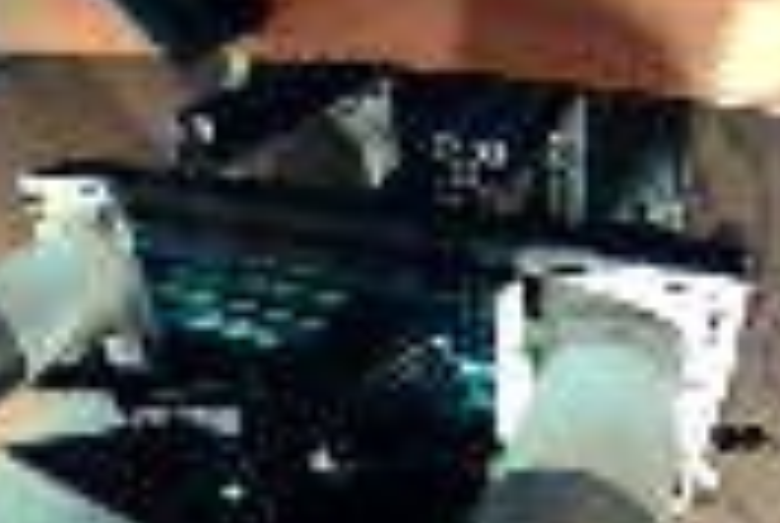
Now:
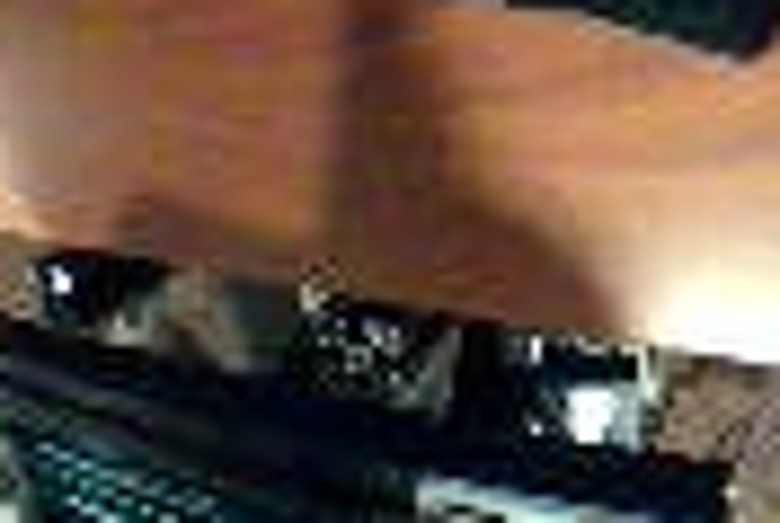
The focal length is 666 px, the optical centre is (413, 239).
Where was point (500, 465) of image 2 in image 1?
[579, 240]
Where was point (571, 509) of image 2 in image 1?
[637, 263]
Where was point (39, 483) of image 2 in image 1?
[165, 307]
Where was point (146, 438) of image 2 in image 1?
[285, 244]
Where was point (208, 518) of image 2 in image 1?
[331, 312]
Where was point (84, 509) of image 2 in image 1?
[206, 325]
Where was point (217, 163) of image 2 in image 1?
out of view
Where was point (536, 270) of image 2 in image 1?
[636, 53]
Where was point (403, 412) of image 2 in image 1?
[501, 210]
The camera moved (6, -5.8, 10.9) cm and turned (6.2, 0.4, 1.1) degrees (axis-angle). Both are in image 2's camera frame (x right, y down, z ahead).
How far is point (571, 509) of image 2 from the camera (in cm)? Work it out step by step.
Same point in image 1: (637, 263)
Lens distortion: too large to triangulate
Depth ≈ 25.2 cm
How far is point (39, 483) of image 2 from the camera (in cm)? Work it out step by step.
Same point in image 1: (165, 307)
Lens distortion: too large to triangulate
Depth ≈ 44.7 cm
